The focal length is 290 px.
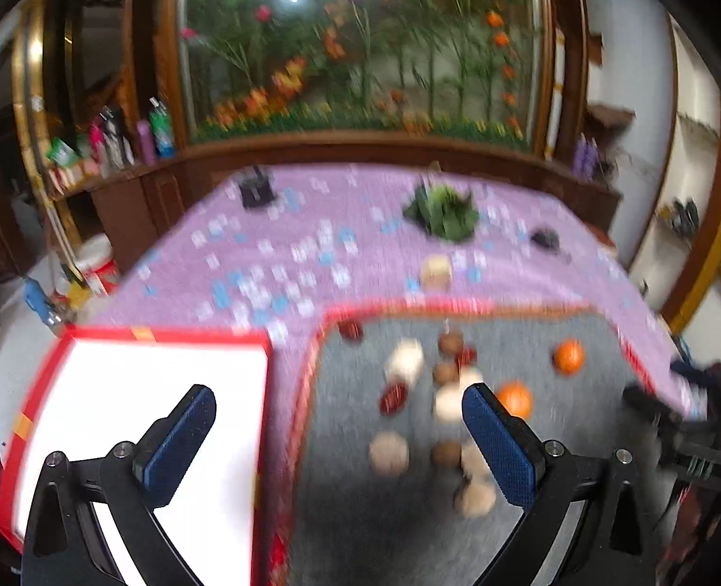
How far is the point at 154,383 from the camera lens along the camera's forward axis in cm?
20.7

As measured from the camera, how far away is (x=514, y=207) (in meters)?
0.55

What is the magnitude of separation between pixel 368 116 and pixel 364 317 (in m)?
1.21

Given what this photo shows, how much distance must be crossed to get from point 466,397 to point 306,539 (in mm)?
138

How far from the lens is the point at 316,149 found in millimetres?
1167

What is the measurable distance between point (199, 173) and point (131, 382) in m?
1.32

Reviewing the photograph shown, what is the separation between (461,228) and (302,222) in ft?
0.81

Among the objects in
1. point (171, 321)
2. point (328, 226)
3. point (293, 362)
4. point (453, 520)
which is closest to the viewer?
point (453, 520)

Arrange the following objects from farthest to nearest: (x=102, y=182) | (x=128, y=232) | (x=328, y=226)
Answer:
(x=128, y=232) > (x=102, y=182) > (x=328, y=226)

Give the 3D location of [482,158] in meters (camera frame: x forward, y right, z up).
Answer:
(1.194, 0.585, 0.630)

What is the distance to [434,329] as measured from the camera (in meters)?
0.28

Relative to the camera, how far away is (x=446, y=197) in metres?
0.42

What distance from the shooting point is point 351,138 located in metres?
1.14

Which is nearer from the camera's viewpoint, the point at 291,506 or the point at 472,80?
the point at 291,506

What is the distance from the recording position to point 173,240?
411 mm

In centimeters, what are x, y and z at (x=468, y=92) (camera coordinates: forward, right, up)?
(109.3, 53.4, 95.7)

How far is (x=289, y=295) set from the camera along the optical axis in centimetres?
32.2

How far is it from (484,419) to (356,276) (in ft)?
0.90

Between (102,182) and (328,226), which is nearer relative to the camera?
(328,226)

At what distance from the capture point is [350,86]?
107.6cm

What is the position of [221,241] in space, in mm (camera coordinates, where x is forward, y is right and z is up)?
(411, -213, 81)

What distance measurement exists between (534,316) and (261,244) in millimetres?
373

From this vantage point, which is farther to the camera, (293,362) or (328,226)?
(328,226)
